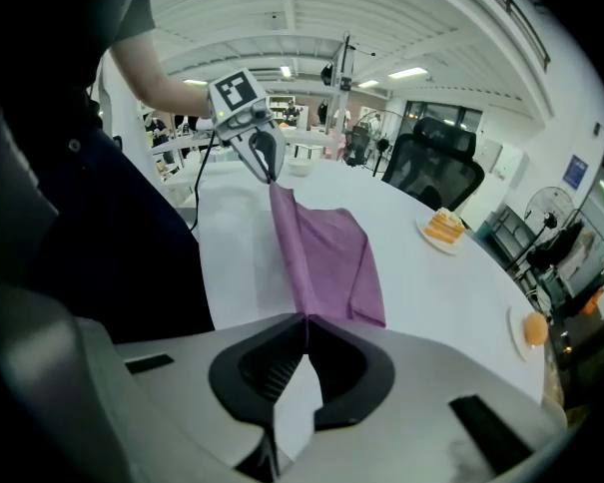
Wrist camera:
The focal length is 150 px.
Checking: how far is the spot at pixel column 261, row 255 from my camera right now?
26.5cm
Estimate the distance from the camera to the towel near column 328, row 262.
25.6cm
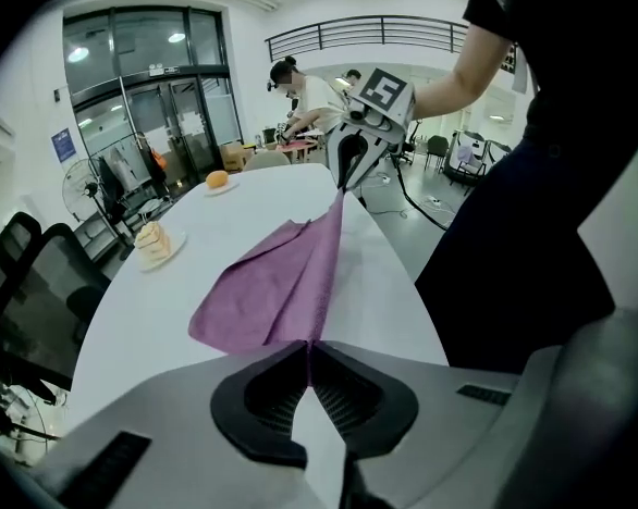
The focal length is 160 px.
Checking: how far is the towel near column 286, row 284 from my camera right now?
24.5cm
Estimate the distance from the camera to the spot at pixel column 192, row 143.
264.8cm
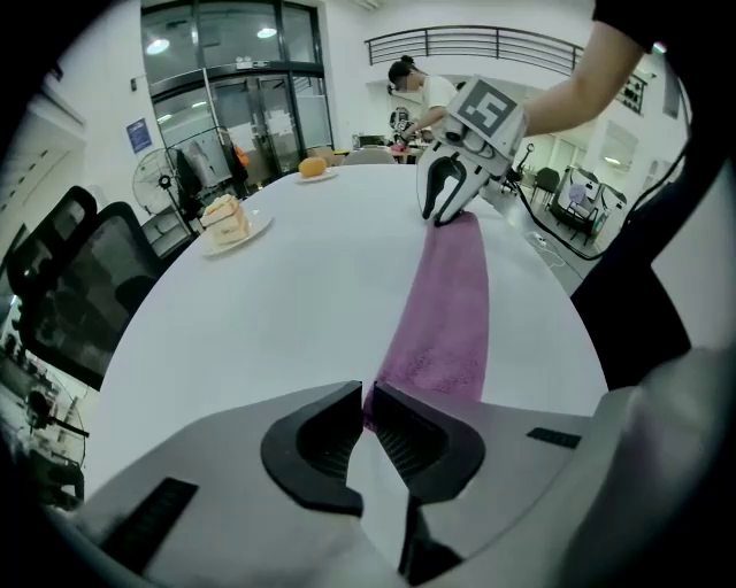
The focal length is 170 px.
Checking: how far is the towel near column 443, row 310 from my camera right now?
14.9cm
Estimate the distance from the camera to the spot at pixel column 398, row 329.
13.9cm
